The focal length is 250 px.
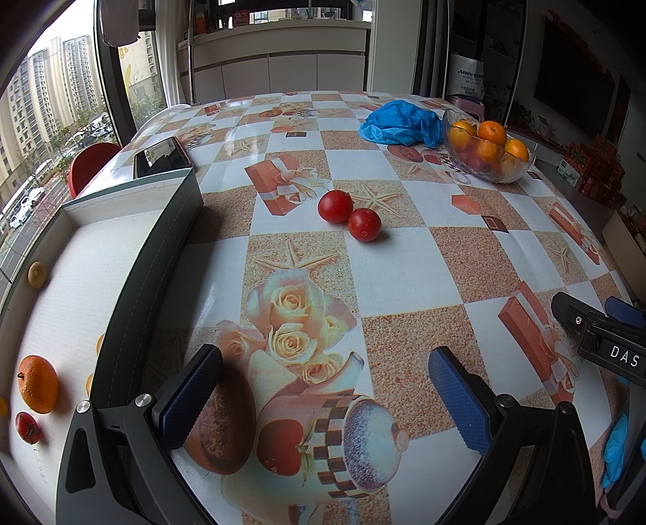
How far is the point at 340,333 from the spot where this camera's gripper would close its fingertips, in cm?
1.2

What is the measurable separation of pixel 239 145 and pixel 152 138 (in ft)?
0.81

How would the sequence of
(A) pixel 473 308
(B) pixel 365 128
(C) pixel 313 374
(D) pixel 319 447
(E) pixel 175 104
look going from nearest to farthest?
(D) pixel 319 447 → (C) pixel 313 374 → (A) pixel 473 308 → (B) pixel 365 128 → (E) pixel 175 104

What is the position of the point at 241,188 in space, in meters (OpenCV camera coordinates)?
(-0.074, -0.076, 0.200)

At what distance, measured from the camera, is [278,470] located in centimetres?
8.1

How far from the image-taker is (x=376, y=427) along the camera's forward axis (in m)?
0.09

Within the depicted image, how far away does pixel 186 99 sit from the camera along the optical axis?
107.5 cm

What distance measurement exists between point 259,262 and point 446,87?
169.0 centimetres

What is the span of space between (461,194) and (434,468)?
0.22m

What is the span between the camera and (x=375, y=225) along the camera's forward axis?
0.492 ft

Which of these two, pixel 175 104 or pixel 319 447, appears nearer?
pixel 319 447

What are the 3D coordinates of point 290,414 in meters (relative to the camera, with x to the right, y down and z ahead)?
(-0.016, 0.061, 0.098)

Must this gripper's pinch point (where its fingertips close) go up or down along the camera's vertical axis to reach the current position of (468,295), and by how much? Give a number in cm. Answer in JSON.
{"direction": "up", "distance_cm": 2.3}

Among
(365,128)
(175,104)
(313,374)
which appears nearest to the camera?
(313,374)

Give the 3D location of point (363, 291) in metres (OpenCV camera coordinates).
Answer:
(0.021, 0.009, 0.138)

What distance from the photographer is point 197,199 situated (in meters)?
0.17

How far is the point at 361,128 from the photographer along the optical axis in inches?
10.83

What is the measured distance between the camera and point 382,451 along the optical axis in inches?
3.43

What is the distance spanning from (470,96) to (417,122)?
1.58m

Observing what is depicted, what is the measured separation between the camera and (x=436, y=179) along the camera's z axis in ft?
0.72

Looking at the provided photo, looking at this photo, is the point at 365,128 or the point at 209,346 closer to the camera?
the point at 209,346

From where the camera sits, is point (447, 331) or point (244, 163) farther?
point (244, 163)

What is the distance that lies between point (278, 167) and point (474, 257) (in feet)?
0.62

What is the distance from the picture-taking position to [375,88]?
3.757ft

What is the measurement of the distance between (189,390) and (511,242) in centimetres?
23.9

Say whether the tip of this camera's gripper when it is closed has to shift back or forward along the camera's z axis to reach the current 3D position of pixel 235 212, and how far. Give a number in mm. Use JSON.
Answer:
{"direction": "forward", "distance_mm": 50}

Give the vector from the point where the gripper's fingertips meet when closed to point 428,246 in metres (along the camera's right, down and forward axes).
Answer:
(0.071, -0.055, 0.030)
